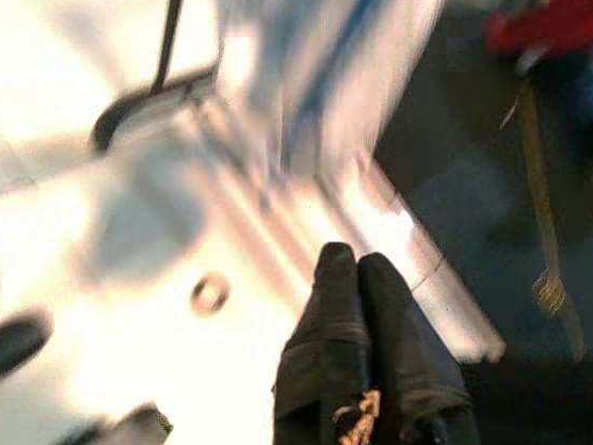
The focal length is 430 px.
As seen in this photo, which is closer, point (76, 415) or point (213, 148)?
point (76, 415)

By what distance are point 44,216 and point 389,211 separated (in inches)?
26.29

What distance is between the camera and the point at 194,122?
87.0 cm

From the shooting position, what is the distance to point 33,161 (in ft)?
2.398

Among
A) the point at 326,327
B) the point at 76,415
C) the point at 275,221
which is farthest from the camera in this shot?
the point at 275,221

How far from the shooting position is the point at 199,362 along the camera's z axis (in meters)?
0.704

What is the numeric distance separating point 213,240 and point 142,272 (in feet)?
0.439

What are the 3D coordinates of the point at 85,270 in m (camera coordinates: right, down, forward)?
(-0.334, 0.076, 0.696)

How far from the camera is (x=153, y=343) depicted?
2.266 ft

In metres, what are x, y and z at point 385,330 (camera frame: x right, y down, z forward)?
(0.015, 0.018, 0.070)

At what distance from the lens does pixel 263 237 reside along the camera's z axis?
82.8cm

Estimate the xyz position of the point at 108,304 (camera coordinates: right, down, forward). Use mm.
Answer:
(-296, 129, 689)

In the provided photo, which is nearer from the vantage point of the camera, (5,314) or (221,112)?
(5,314)

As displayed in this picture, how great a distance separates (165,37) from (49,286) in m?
0.410

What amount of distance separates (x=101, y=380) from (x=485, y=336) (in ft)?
2.493

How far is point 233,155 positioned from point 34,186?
1.134 feet

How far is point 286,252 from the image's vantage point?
0.832 m

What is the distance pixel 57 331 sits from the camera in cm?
65.3

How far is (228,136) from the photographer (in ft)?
2.906

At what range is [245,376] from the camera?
0.722 metres

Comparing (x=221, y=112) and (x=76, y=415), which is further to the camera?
(x=221, y=112)

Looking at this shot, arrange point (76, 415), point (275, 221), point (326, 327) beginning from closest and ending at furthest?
point (326, 327), point (76, 415), point (275, 221)

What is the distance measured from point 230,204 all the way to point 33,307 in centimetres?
35.7
